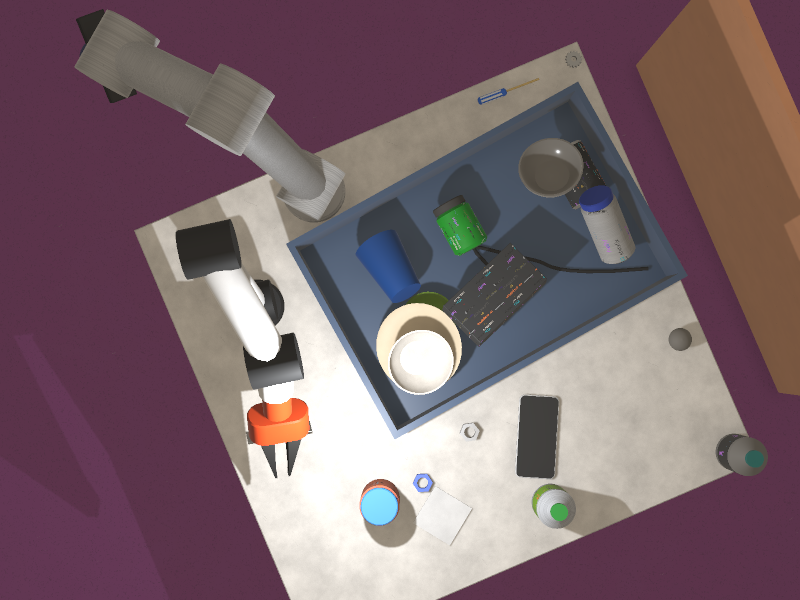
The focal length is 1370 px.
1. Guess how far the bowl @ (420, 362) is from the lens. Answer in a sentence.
Its depth is about 8.2 feet.
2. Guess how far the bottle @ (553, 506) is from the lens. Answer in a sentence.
Its depth is about 7.9 feet.
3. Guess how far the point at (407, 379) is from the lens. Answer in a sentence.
Its depth is about 8.2 feet.
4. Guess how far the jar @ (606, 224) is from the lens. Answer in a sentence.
Its depth is about 8.0 feet.
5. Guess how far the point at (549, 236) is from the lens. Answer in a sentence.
Its depth is about 8.4 feet.
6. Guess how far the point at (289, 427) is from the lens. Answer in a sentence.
Its depth is about 7.3 feet.
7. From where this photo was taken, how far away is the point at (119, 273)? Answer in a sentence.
It's 11.1 feet away.
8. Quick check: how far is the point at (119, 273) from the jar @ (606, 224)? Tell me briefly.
Roughly 4.6 feet in a straight line.
